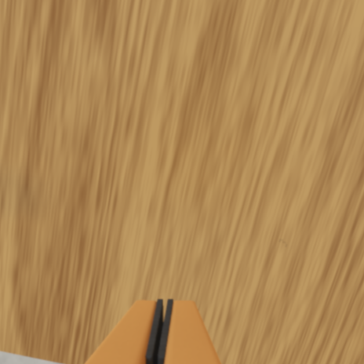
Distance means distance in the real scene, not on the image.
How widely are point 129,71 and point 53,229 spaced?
61mm

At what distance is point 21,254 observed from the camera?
154mm

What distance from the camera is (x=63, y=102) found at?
136mm

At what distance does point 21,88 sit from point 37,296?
0.247ft

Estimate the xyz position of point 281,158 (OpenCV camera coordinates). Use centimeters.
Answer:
(3.2, -0.7, 13.5)

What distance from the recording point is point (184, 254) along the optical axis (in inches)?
5.85

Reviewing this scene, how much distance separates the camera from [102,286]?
155 mm

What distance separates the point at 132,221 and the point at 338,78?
3.21 inches

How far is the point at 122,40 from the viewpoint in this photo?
128mm

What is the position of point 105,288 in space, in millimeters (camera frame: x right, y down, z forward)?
(-28, 39, 156)

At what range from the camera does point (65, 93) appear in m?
0.135

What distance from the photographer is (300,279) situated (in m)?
0.148

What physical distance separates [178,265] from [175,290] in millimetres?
10

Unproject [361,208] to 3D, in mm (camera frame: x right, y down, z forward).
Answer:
(60, 9, 138)

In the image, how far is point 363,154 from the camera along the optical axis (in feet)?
0.434

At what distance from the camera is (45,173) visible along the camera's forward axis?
5.66 inches
